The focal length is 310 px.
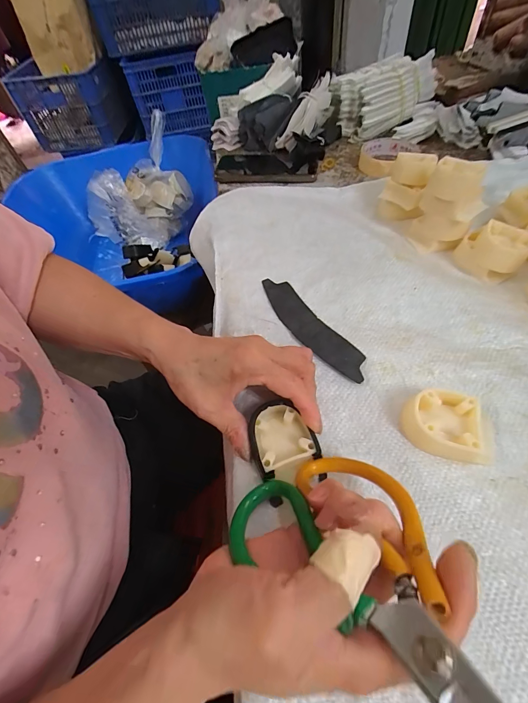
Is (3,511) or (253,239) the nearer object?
(3,511)

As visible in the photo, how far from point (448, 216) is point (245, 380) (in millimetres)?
288

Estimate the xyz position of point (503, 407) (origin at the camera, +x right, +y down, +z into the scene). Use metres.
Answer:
(0.189, 0.044, 0.244)

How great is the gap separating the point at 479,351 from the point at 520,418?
66 mm

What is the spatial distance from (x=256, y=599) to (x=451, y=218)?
37.7 centimetres

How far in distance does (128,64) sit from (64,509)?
195.4 cm

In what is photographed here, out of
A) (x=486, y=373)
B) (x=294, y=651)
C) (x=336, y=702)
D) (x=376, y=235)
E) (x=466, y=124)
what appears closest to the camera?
(x=294, y=651)

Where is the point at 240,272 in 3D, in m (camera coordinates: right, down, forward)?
(-0.027, -0.093, 0.363)

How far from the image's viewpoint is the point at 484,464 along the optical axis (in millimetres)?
223

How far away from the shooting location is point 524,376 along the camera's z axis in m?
0.257

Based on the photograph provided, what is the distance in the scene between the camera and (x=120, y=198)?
2.433ft

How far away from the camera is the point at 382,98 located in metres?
0.529

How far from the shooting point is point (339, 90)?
54.4 cm

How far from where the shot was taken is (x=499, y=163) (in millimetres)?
456

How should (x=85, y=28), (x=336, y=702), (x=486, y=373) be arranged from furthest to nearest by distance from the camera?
1. (x=85, y=28)
2. (x=486, y=373)
3. (x=336, y=702)

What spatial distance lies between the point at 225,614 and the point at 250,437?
115 mm

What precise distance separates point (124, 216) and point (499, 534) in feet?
2.838

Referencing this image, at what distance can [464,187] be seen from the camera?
1.029ft

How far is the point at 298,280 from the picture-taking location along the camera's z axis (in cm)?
34.8

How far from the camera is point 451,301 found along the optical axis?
0.993 feet

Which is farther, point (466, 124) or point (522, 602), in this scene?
point (466, 124)

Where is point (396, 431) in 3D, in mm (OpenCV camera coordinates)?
(104, 62, 242)

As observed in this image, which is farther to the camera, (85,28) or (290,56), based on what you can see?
(85,28)
